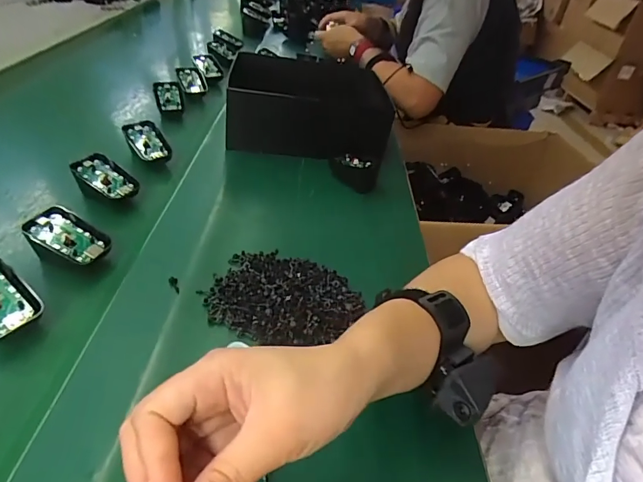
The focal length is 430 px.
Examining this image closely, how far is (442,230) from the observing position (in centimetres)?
66.2

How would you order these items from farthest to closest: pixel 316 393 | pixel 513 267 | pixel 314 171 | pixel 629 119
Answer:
pixel 629 119, pixel 314 171, pixel 513 267, pixel 316 393

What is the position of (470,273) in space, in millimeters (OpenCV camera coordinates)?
(125, 27, 358)

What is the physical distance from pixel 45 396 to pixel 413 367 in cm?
25.2

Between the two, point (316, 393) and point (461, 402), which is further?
point (461, 402)

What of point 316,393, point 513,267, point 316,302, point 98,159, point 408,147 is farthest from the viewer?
point 408,147

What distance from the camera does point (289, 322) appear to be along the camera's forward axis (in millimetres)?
361

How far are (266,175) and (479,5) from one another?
0.548 m

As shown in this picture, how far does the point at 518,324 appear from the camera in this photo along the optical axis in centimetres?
32.0

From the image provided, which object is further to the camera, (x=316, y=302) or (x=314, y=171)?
(x=314, y=171)

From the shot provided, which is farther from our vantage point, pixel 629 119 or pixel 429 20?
pixel 629 119

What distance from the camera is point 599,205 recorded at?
25.6 centimetres

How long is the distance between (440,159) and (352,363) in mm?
847

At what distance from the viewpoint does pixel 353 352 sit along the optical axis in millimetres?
230

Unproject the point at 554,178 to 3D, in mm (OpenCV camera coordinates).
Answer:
(580, -157, 1063)

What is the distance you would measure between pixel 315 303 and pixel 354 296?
4.1cm

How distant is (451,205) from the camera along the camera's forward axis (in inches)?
39.61

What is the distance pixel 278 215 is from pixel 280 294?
14.1 centimetres

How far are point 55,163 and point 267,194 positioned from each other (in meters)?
1.131

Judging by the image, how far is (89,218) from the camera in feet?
1.523

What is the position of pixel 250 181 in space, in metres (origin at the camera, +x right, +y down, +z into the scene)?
(-0.088, -0.074, 0.530)

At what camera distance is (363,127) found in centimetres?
62.7

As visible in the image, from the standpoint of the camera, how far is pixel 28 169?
1.313 m
